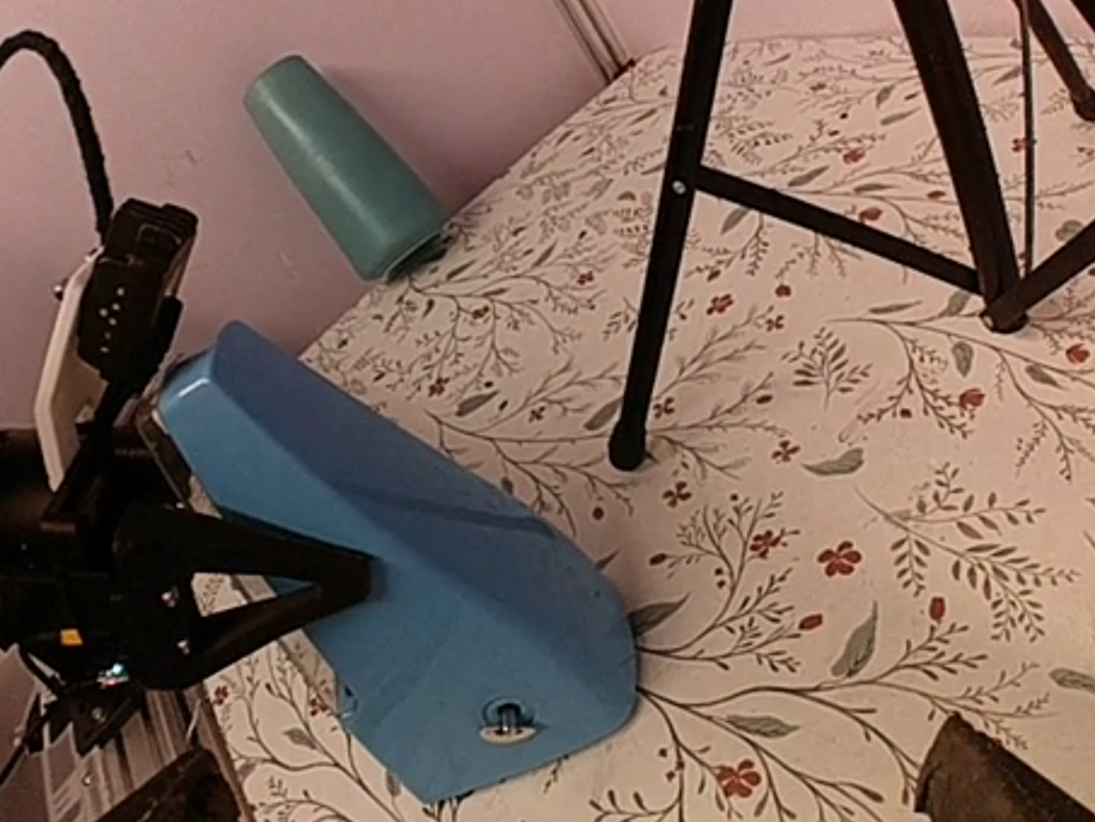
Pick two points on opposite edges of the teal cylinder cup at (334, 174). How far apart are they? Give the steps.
Physical span ≈ 8.6 cm
Endpoints: (305, 196), (383, 139)
Span in pixels = sqrt((383 - 305)^2 + (196 - 139)^2) = 97 px
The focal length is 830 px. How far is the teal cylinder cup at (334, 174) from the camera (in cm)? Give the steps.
Distance = focal length * physical span / span in pixels = 830 * 8.6 / 97 = 73.6 cm
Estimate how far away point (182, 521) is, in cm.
22.3
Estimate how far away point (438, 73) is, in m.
0.820
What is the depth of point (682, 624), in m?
0.326
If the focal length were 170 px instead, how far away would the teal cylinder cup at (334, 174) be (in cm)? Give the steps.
Distance = focal length * physical span / span in pixels = 170 * 8.6 / 97 = 15.1 cm
